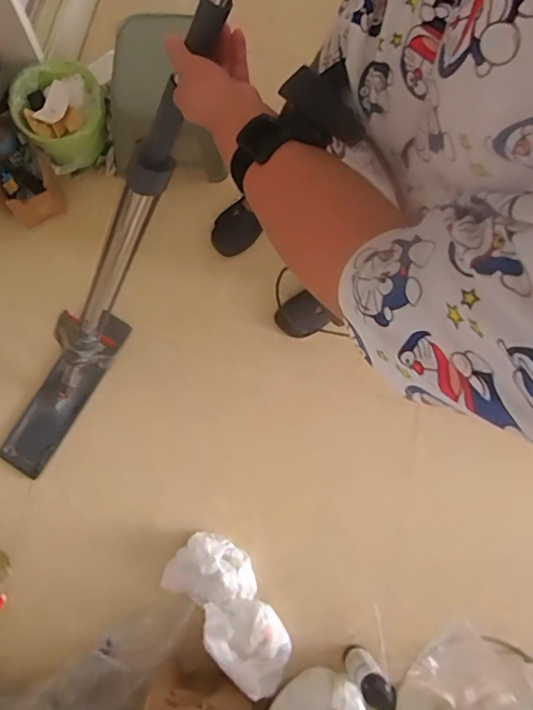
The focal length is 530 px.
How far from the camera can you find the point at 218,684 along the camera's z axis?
119.2cm

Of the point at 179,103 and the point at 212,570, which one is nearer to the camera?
the point at 179,103

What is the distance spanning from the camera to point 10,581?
1159 millimetres

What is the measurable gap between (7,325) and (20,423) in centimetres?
24.2

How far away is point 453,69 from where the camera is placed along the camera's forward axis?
235mm

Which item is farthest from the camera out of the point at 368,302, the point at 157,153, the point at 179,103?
the point at 157,153

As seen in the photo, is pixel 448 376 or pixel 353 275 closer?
pixel 448 376

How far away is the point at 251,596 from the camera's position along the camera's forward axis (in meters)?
1.221

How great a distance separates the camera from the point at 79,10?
3.837ft

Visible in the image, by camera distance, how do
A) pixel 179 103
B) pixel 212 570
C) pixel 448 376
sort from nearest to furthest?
pixel 448 376
pixel 179 103
pixel 212 570

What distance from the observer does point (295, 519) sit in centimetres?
138.0

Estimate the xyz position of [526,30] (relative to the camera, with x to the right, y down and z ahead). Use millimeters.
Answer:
(99, -127, 202)

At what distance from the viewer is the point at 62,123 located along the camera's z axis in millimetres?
1039

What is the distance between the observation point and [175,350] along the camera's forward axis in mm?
1249

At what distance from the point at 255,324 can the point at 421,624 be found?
80.1cm

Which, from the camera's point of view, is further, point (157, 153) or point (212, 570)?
point (212, 570)

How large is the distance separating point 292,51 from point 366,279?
2062 mm

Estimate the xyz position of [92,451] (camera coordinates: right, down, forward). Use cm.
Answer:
(-41.2, 21.4, 122.0)

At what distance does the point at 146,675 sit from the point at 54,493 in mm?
411

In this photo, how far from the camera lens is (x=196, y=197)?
125.3 centimetres

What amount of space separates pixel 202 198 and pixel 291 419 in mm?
588

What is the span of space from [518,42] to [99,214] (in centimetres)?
113.9

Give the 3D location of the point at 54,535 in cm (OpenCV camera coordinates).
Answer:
(-48.5, 39.4, 120.2)
